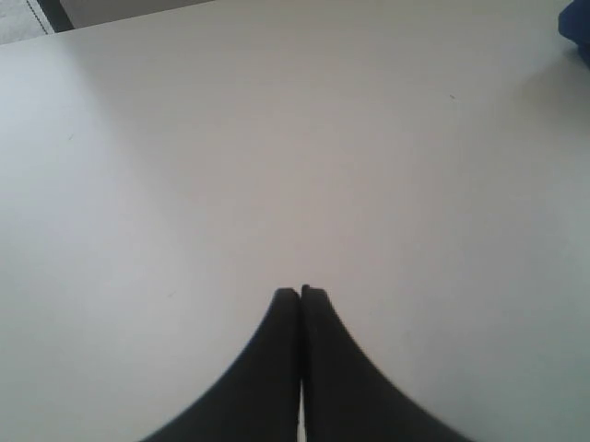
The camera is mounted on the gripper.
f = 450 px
sideways offset the blue towel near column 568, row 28 vs gripper
a: 0.234 m to the right b: 0.234 m to the left
Answer: a
In the wrist cam, what up/down offset separates the end effector's pointing axis from the blue towel?
a: 0.073 m down b: 0.073 m up
Answer: b
